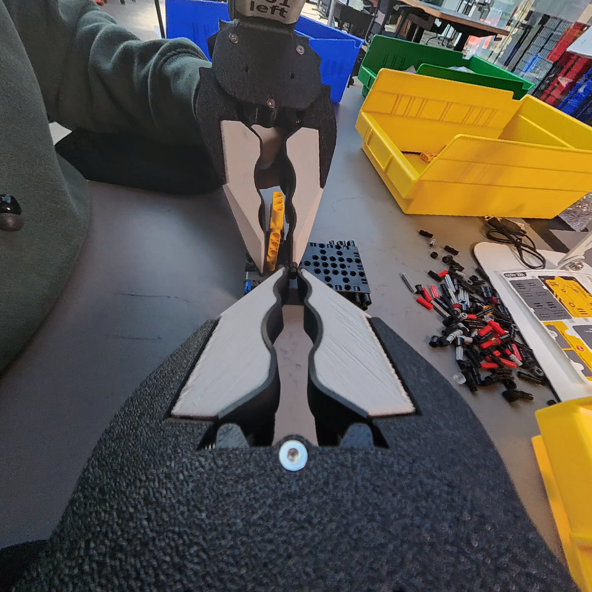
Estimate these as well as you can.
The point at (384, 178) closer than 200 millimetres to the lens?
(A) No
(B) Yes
(A) No
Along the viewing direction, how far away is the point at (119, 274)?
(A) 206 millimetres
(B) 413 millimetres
(A) 206 millimetres
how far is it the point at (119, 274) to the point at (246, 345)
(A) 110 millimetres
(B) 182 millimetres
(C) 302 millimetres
(B) 182 millimetres
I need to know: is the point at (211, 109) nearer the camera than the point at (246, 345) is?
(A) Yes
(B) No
(B) No
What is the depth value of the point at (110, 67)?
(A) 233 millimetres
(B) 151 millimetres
(A) 233 millimetres
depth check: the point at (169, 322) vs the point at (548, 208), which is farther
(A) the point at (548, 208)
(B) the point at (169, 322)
(A) the point at (548, 208)
